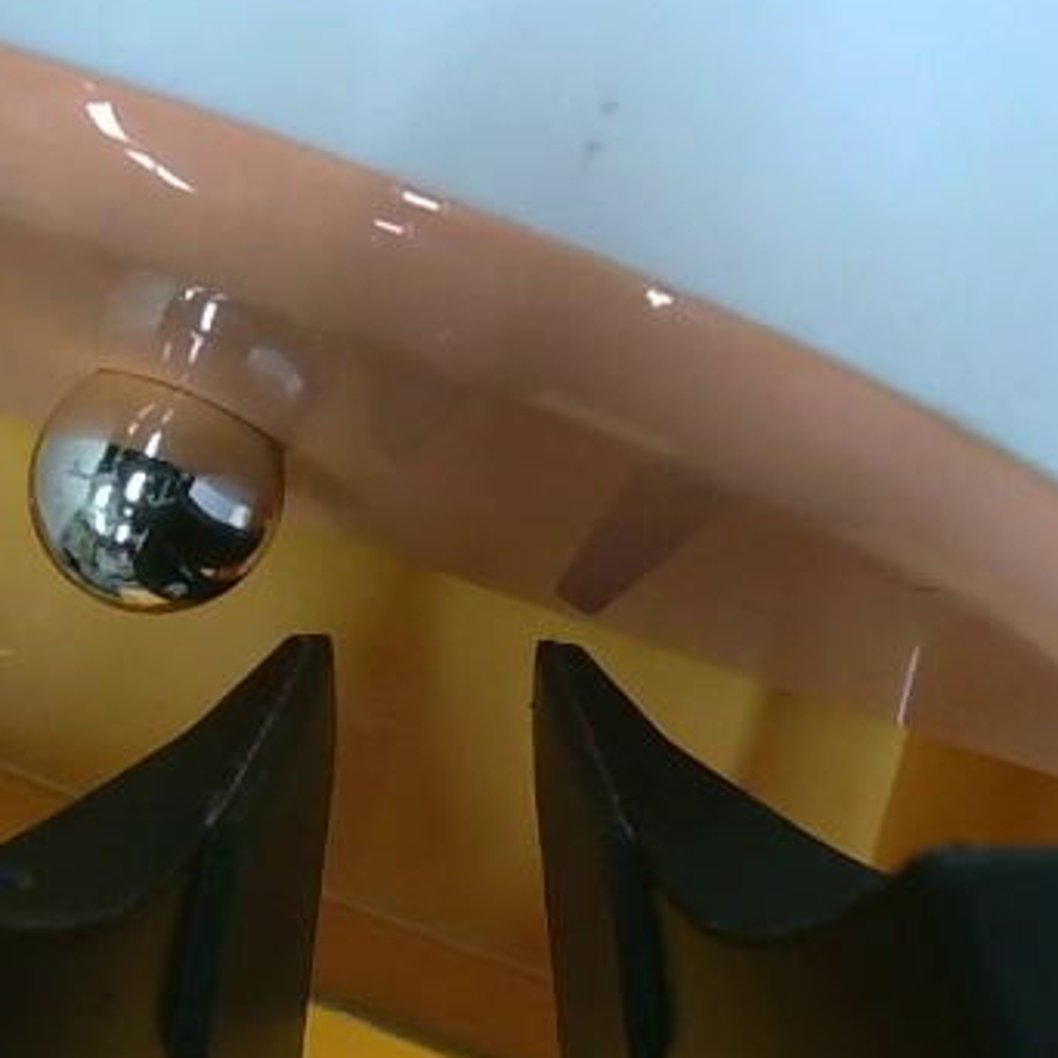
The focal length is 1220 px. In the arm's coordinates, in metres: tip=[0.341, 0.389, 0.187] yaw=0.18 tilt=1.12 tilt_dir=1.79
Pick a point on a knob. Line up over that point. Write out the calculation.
Knob: at (153, 493)
Where the gripper would land: (460, 714)
Gap right in the picture ≈ -0.020 m
Gap up in the picture ≈ 0.009 m
Picture right, in the arm's axes = (cos(yaw), sin(yaw)) = (cos(0.18), sin(0.18)) = (0.984, 0.179)
Picture up, in the arm's axes = (-sin(yaw), cos(yaw)) = (-0.179, 0.984)
Move = gap right × picture right + gap up × picture up = -0.020 × (0.984, 0.179) + 0.009 × (-0.179, 0.984) = (-0.021, 0.005) m
Target = tip + move = (0.341, 0.389) + (-0.021, 0.005) = (0.320, 0.394) m
Length of the move = √((-0.021)² + 0.005²) = 0.022 m
Already lined up (within 0.02 m)? 0.022 ≥ 0.02, so no
